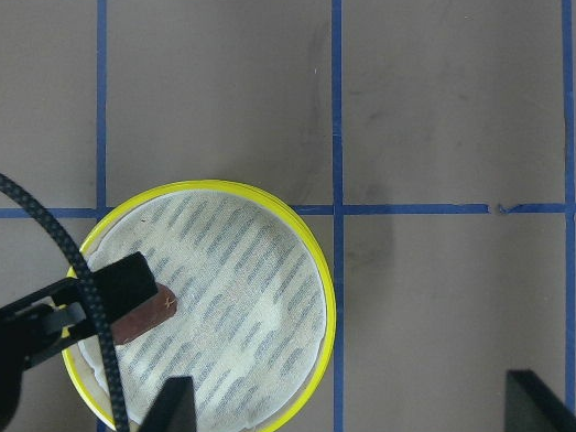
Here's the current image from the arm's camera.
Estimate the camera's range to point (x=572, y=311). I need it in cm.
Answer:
51.5 centimetres
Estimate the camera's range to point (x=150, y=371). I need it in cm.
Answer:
45.3 centimetres
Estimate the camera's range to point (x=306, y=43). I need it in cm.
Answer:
51.9 centimetres
